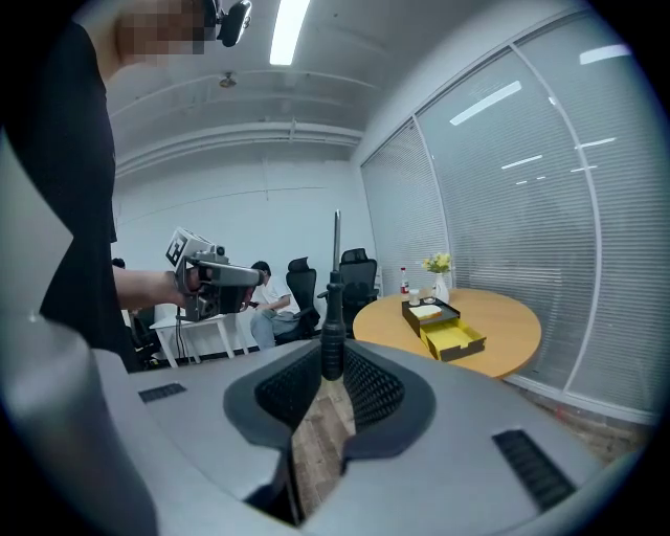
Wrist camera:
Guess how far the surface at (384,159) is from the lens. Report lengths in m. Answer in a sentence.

The distance between the lens and the surface at (384,159) is 1.66 m.

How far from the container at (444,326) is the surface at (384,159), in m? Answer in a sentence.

The real-world distance between the surface at (384,159) and the container at (444,326) is approximately 1.87 m.

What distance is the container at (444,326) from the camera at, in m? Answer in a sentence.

The z-distance from the camera to the container at (444,326) is 0.62 m.

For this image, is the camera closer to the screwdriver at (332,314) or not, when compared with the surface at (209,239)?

yep

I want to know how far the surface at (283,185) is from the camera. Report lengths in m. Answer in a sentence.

Measured from the camera, the surface at (283,185) is 2.02 m away.

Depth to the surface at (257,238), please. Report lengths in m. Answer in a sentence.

The distance from the camera to the surface at (257,238) is 1.91 m.

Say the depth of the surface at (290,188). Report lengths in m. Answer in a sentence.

From the look of it, the surface at (290,188) is 2.05 m from the camera.

